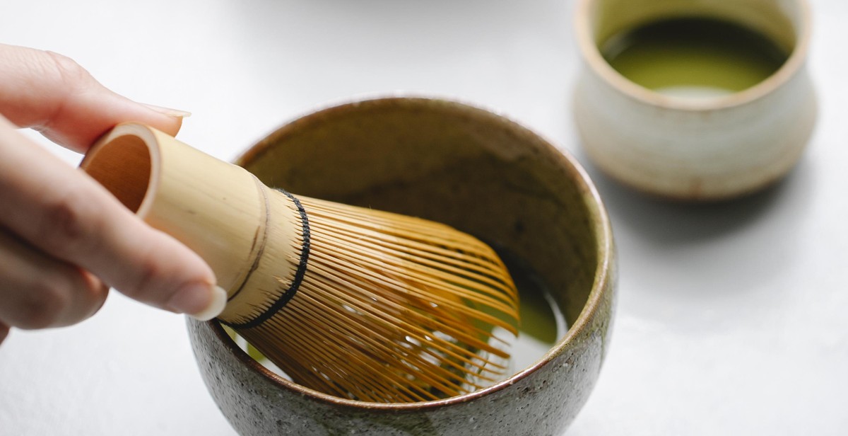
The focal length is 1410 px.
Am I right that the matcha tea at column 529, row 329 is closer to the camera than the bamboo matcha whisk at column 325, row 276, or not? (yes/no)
No
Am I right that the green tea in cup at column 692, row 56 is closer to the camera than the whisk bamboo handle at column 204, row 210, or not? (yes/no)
No
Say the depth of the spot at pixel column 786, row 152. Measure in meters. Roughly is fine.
0.42m
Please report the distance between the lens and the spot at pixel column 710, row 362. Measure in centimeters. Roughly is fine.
40cm
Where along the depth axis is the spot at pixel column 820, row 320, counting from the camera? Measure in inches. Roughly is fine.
16in
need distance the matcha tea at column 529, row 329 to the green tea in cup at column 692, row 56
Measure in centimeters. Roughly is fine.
13cm
